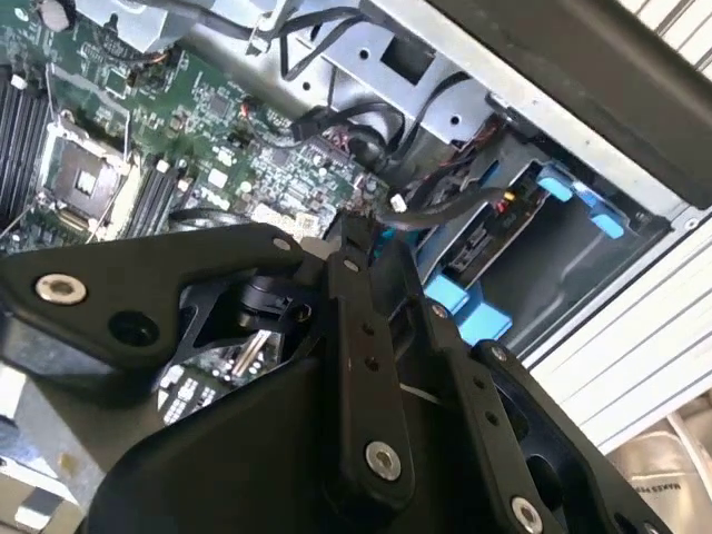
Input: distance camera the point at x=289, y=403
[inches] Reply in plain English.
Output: The point at x=289, y=403 has a depth from the camera of 2.9 in.
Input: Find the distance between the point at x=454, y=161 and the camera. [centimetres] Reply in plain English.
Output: The z-distance from the camera to the point at x=454, y=161 is 26.0 cm.
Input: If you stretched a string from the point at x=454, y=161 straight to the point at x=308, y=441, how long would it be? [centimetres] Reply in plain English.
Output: Straight-line distance, the point at x=454, y=161 to the point at x=308, y=441: 22.1 cm.
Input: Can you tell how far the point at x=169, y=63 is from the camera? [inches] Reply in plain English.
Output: The camera is separated from the point at x=169, y=63 by 12.5 in.
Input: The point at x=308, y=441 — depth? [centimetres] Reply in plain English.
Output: The range from the camera to the point at x=308, y=441 is 6.9 cm.
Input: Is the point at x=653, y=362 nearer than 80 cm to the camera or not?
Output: Yes.
